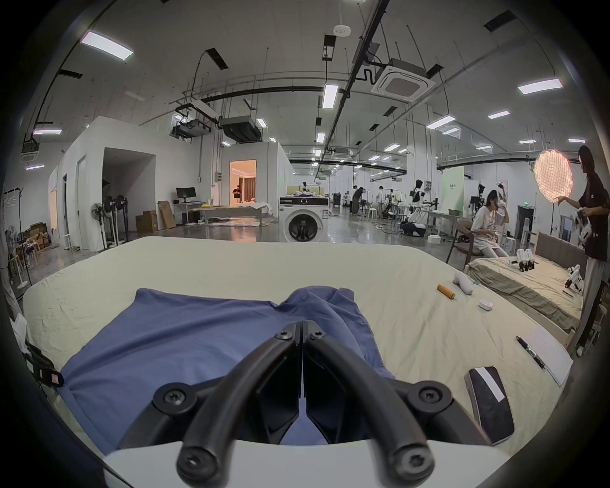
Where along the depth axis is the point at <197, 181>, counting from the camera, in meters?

5.758 meters

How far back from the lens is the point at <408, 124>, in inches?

213.2 inches

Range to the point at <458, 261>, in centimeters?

240.7 centimeters

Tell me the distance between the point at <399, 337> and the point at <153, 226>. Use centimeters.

595.2 centimeters

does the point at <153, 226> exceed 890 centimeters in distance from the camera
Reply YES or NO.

NO

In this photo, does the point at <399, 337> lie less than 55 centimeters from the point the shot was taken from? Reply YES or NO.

YES

